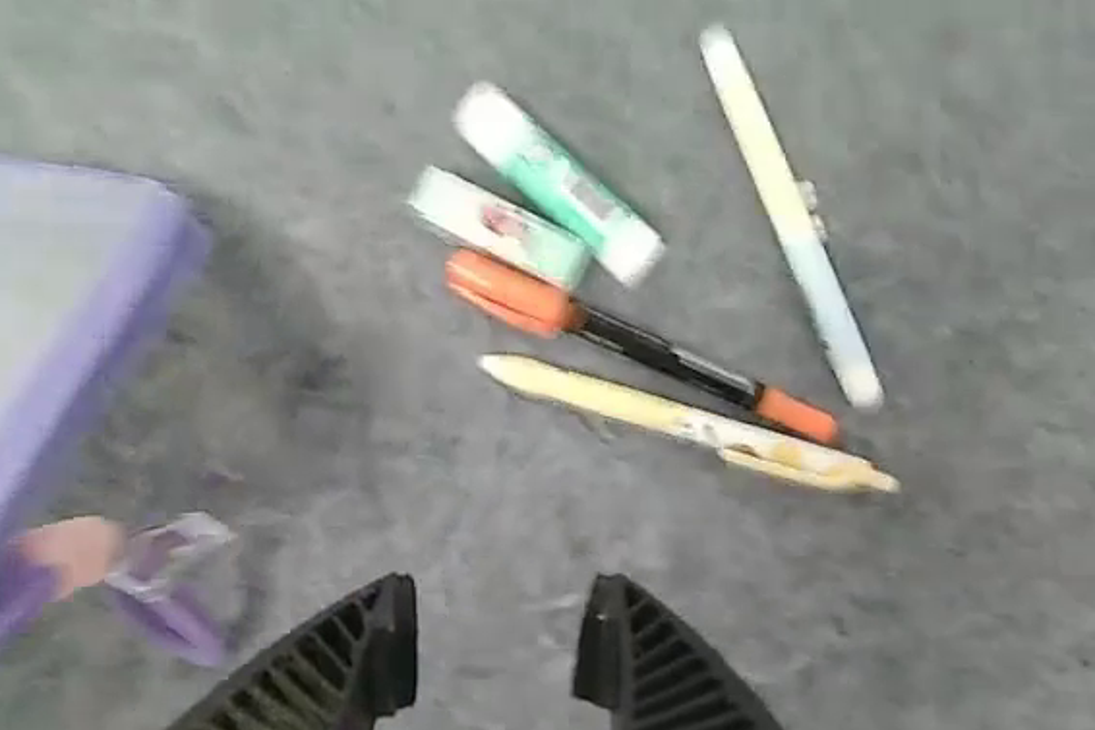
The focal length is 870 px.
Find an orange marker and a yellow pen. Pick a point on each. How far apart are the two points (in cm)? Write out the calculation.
Orange marker: at (629, 337), depth ≈ 29.8 cm
Yellow pen: at (678, 423), depth ≈ 29.4 cm
Offset across the image ≈ 3.3 cm
Depth offset = 29.8 - 29.4 = 0.4 cm
Total distance = √(offset across the image² + depth offset²) = √(3.3² + 0.4²) = 3.3 cm
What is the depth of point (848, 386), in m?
0.299
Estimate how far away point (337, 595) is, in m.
0.289
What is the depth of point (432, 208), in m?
0.288
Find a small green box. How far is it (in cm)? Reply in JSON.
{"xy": [500, 227], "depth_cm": 28.8}
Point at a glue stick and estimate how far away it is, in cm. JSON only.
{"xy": [556, 182], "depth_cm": 28.8}
